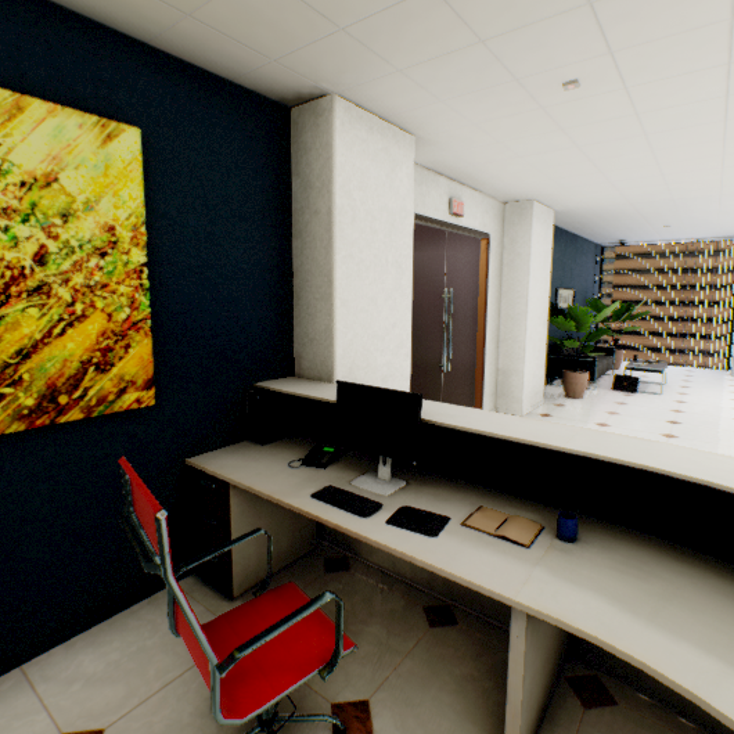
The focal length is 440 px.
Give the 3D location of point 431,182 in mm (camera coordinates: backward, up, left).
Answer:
(-4548, 1945, -677)

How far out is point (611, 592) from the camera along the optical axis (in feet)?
5.02

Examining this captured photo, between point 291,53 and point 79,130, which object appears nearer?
point 79,130

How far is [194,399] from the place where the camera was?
270 cm

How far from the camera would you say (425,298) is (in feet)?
16.0

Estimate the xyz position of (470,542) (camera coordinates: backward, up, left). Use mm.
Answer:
(-1829, -707, -421)

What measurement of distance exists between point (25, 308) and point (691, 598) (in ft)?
9.25

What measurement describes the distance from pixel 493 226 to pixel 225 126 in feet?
13.7

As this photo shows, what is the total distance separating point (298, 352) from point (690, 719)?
110 inches

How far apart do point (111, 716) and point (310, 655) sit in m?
0.99

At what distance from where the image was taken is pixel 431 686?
2.04m

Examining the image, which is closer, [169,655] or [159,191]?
[169,655]

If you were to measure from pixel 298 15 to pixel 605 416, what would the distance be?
625 cm

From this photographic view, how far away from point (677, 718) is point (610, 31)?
3085 millimetres

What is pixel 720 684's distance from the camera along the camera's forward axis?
1.18 meters

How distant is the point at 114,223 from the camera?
219cm

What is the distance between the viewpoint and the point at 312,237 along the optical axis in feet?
9.98

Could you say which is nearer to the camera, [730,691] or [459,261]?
[730,691]

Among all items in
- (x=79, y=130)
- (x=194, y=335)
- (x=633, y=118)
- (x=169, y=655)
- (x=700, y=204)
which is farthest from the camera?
(x=700, y=204)

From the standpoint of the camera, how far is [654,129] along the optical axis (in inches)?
130

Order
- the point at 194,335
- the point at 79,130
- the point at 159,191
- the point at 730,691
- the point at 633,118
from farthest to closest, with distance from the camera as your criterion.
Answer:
the point at 633,118
the point at 194,335
the point at 159,191
the point at 79,130
the point at 730,691

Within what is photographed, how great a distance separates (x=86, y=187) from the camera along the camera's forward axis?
81.8 inches

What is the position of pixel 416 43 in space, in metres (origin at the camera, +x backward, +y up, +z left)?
(-2.19, 1.65, -0.25)
